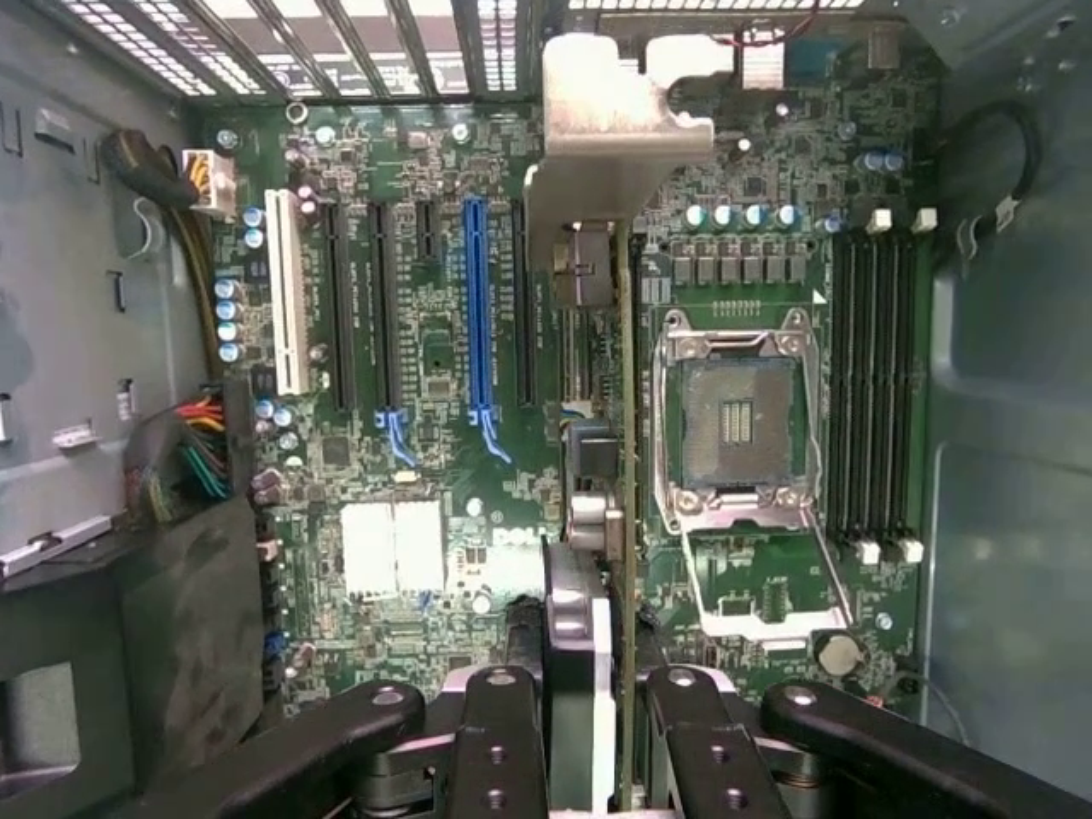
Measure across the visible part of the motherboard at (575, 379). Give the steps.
Actual size ≈ 30.3 cm
Edges: (254, 394), (924, 364)
Size in pixels = √((924 - 254)² + (394 - 364)²) = 671 px
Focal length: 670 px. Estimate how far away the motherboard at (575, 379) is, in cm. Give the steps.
Depth = focal length · actual size / size in pixels = 670 · 30.3 / 671 = 30.3 cm
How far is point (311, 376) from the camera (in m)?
0.30
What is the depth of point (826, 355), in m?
0.30
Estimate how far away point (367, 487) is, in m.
0.30
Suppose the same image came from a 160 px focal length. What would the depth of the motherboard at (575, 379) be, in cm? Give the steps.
Depth = focal length · actual size / size in pixels = 160 · 30.3 / 671 = 7.2 cm
